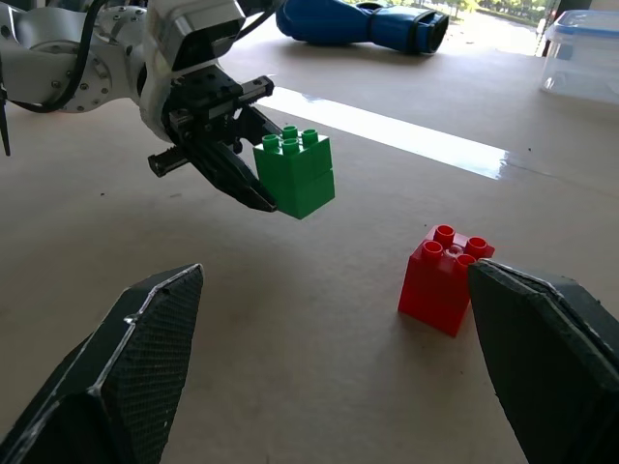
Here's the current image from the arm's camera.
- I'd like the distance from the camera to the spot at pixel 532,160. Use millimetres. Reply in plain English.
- Roughly 310 millimeters from the viewpoint.
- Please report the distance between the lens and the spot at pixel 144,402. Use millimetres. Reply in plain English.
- That's 67 millimeters.
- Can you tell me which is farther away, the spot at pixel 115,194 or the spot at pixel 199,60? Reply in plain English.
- Farther: the spot at pixel 115,194
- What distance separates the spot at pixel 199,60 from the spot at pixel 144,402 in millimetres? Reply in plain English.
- It comes to 216 millimeters.
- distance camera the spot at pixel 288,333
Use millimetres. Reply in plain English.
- 180 millimeters or so.
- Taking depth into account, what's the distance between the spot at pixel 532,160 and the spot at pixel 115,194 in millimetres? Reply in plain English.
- Estimated: 327 millimeters.
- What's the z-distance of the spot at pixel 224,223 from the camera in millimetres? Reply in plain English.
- 249 millimeters.
